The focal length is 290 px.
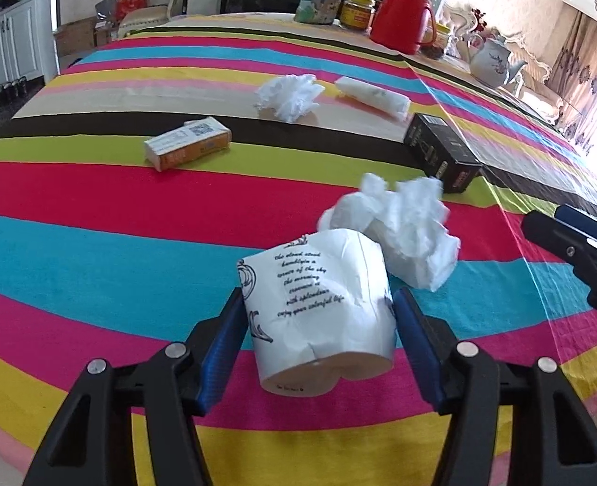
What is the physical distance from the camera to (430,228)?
15.4cm

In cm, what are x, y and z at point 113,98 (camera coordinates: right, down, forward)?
(-22.4, -16.3, 26.0)

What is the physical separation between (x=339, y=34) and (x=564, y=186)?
1.988ft

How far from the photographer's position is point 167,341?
0.135 metres

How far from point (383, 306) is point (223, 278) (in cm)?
9.6

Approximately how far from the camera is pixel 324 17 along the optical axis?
1.937 feet

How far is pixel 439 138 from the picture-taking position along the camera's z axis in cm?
23.6

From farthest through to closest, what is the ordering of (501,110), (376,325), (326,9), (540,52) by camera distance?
(540,52) → (326,9) → (501,110) → (376,325)

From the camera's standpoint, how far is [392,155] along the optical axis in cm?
27.0

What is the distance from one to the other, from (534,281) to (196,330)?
26.6cm

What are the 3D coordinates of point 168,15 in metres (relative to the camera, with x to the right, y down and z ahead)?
(-1.198, -1.926, 1.752)

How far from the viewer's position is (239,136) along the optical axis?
24.6 cm

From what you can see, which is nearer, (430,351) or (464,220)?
(430,351)

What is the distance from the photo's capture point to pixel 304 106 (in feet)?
0.852

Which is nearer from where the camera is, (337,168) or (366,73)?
(337,168)

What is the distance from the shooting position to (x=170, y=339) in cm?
13.5

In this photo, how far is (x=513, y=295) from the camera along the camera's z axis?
0.186 meters

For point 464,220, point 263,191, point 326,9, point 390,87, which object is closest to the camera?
point 263,191

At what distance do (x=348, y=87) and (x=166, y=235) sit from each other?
0.904 feet

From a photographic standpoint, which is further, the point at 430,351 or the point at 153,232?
the point at 153,232

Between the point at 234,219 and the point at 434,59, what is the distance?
0.787 metres

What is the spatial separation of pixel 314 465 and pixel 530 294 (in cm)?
21.7

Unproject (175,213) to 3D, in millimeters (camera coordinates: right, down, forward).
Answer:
(-83, -19, 184)
